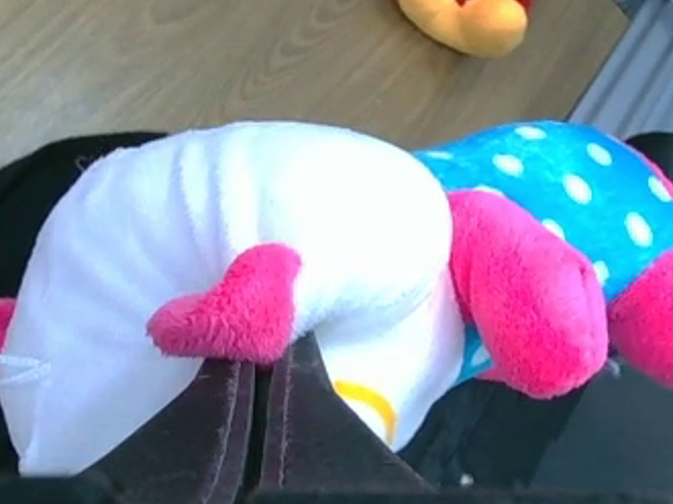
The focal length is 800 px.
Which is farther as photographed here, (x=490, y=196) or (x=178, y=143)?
(x=490, y=196)

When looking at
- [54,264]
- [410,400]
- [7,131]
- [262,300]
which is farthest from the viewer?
[7,131]

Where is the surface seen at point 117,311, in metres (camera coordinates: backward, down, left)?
(-0.139, 0.010, 0.039)

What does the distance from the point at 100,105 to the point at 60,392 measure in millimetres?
337

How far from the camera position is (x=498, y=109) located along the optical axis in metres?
0.609

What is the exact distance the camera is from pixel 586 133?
221 mm

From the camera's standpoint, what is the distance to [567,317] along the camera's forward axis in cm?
16.3

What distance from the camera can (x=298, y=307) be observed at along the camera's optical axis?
0.424 ft

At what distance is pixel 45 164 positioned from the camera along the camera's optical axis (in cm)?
41.0

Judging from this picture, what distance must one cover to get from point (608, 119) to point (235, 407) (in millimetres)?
638

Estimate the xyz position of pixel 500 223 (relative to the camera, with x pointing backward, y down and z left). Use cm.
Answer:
(-17.7, -0.6, -3.6)

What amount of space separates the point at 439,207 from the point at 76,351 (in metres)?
0.077

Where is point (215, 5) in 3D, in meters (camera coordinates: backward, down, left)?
(-0.498, -0.156, 0.077)

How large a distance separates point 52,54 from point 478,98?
12.28 inches

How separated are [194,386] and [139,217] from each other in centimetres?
4.9

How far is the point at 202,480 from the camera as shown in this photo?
0.076 metres

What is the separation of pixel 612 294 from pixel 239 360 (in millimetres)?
125

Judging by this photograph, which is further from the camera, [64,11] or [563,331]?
[64,11]

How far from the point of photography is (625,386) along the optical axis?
2.023 feet

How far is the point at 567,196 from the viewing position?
7.91 inches

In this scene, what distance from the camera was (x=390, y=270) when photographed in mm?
150

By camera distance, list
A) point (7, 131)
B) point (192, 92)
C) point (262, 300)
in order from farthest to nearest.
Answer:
point (192, 92) > point (7, 131) > point (262, 300)

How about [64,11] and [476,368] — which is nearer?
[476,368]
